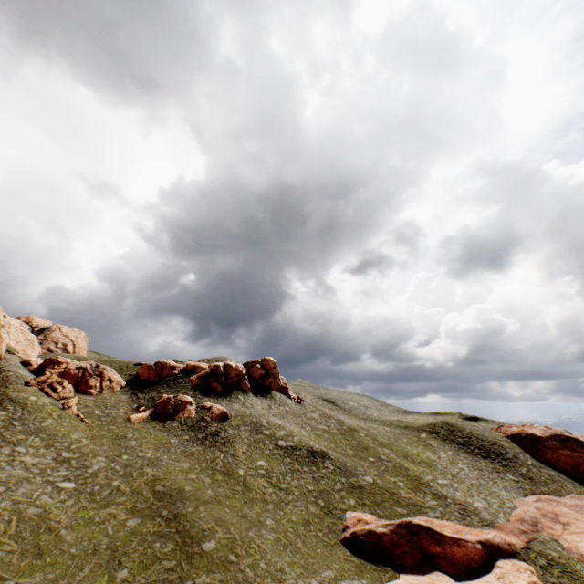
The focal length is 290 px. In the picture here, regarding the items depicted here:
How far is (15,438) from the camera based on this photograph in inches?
1203

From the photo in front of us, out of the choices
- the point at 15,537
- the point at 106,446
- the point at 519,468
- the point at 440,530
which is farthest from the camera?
the point at 519,468

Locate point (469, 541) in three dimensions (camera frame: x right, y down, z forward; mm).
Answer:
(17009, 23918, 27984)

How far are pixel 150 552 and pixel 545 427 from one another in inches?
3466

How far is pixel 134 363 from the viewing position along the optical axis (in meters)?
69.4

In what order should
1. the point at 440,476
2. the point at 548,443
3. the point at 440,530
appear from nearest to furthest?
the point at 440,530, the point at 440,476, the point at 548,443

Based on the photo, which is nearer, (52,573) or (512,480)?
(52,573)

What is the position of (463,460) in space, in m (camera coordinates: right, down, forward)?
(29.57, 29.10, 50.47)

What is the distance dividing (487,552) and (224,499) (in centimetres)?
2640

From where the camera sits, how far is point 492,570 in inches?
1058

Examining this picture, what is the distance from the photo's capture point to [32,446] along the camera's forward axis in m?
30.6

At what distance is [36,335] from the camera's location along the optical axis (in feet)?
237

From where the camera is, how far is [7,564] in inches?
758

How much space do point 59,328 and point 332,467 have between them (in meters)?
78.1

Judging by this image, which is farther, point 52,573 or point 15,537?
point 15,537

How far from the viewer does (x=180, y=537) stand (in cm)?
2447

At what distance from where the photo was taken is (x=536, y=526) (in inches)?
1362

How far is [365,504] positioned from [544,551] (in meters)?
18.1

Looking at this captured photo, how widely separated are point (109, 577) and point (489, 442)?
62.2m

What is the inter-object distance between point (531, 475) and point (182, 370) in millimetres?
64551

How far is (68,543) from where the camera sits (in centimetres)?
2206

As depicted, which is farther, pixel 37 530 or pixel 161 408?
pixel 161 408

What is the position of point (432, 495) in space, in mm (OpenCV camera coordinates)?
(18348, 26596, 38250)
